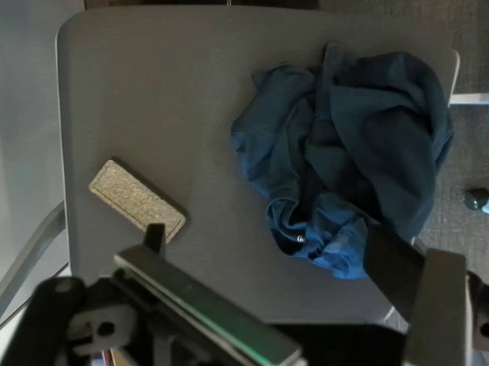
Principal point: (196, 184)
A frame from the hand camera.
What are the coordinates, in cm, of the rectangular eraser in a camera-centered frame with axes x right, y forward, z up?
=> (-7.6, 48.8, -1.8)
